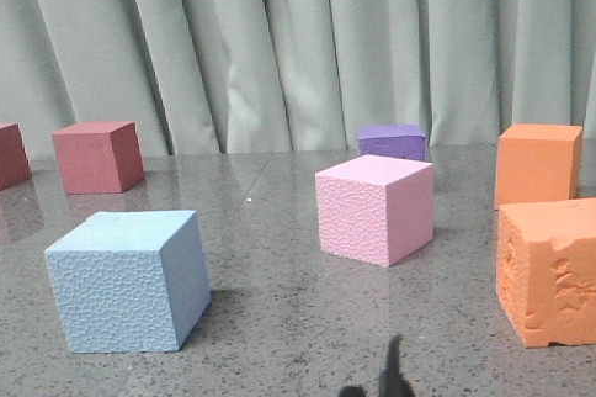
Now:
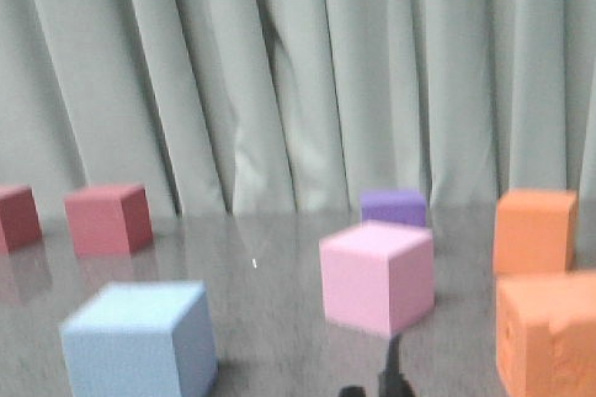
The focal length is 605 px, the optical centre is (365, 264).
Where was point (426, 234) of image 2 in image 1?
[426, 166]
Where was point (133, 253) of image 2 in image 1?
[124, 189]
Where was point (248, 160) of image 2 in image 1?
[241, 98]
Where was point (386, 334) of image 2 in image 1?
[383, 262]
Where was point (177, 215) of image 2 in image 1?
[170, 154]
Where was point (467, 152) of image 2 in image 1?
[468, 90]
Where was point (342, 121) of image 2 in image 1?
[340, 57]
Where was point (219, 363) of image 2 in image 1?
[213, 292]
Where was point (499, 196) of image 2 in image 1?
[501, 133]
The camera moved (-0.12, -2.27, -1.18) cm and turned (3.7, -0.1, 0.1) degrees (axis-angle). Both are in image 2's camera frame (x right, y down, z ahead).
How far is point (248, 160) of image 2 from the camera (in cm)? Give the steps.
Same point in image 1: (241, 98)
Lens distortion: small
Without the rotation = (241, 98) rotated by (-3.7, 0.1, -0.1) degrees = (244, 140)
Parallax in y = 140 - 160 = -20 px
Pixels from centre = 140 - 264 = -124 px
Depth = (focal length * move down - pixels from centre * move ahead) / parallax = (605 * (-2.27) - (-124) * (-1.18)) / (-20) = (-1373.35 - 146.32) / (-20) = -1519.67 / (-20) = 76.0 cm
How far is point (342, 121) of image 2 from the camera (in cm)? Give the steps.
Same point in image 1: (340, 57)
Lens distortion: small
Without the rotation = (340, 57) rotated by (-3.7, 0.1, -0.1) degrees = (341, 100)
Parallax in y = 100 - 121 = -21 px
Pixels from centre = 100 - 264 = -164 px
Depth = (focal length * move down - pixels from centre * move ahead) / parallax = (605 * (-2.27) - (-164) * (-1.18)) / (-21) = (-1373.35 - 193.52) / (-21) = -1566.87 / (-21) = 74.6 cm
